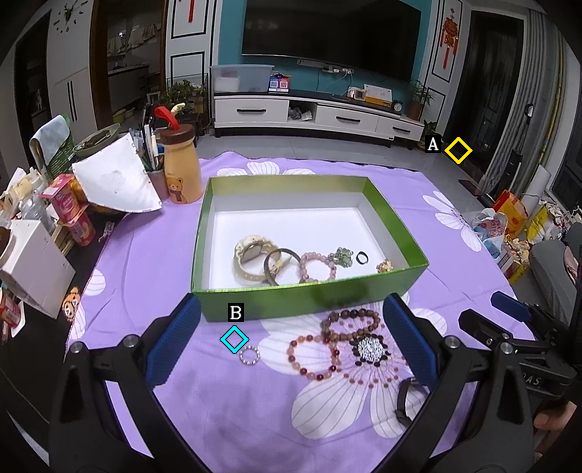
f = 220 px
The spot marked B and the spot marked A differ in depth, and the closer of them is the spot marked B.
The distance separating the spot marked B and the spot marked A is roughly 309.9 centimetres.
